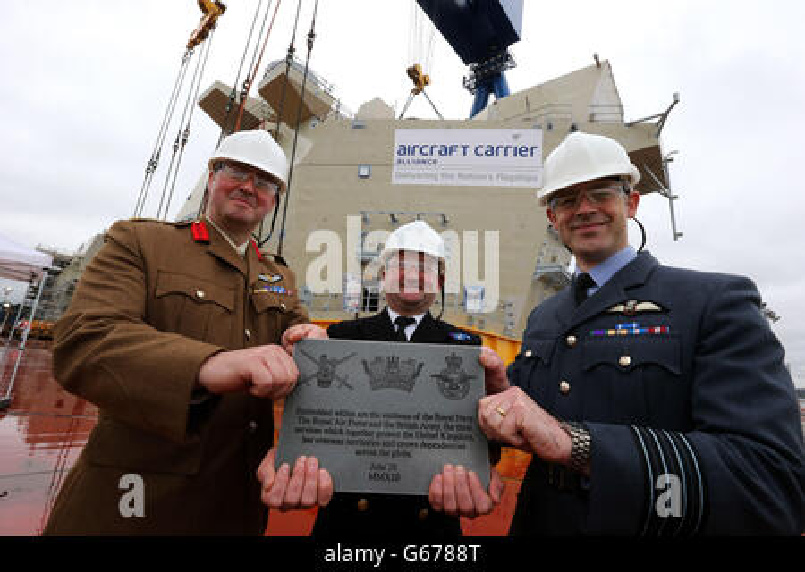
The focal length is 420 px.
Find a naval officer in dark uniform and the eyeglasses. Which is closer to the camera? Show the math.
Naval officer in dark uniform: at (414, 328), depth ~ 118.8 cm
Eyeglasses: at (591, 197), depth ~ 88.9 cm
Depths: 88.9 < 118.8
Closer: eyeglasses
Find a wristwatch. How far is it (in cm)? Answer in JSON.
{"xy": [578, 445], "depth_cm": 66.3}
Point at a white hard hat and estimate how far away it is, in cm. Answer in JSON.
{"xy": [584, 163], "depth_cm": 88.1}
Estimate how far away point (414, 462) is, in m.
0.775
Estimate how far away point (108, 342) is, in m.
0.706
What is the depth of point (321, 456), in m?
0.771
